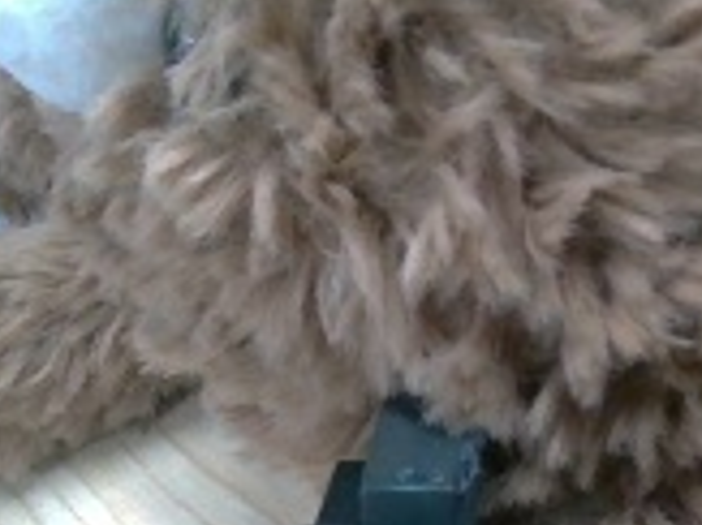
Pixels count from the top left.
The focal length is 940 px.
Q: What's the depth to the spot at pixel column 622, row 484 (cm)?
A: 8 cm
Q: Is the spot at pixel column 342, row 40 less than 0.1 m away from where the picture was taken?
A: yes
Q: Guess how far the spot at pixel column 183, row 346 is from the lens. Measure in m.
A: 0.09 m
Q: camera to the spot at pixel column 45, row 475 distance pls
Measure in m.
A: 0.19 m
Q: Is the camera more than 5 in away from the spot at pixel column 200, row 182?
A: no
